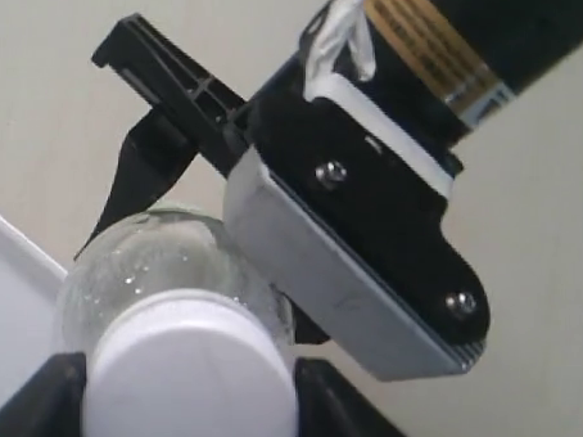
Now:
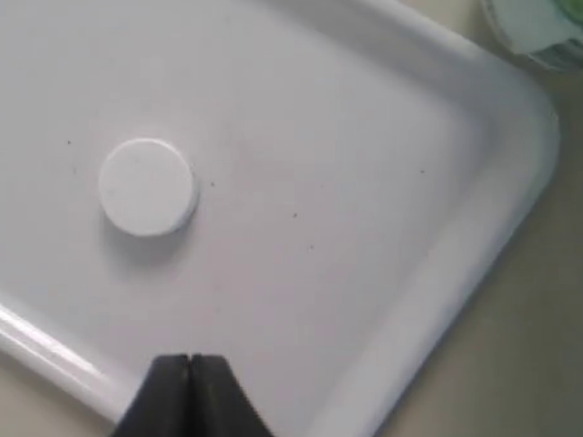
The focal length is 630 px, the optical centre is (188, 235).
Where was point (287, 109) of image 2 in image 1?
out of view
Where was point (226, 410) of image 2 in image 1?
on the gripper
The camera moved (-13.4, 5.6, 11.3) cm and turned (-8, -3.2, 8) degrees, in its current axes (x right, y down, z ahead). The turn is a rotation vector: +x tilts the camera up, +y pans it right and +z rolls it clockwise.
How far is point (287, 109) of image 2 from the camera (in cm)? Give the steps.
Same point in image 1: out of view, so can't triangulate
Estimated depth ≈ 24.9 cm
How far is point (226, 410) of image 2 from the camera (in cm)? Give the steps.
Same point in image 1: it moves with the camera, so can't triangulate
Estimated depth ≈ 9.3 cm
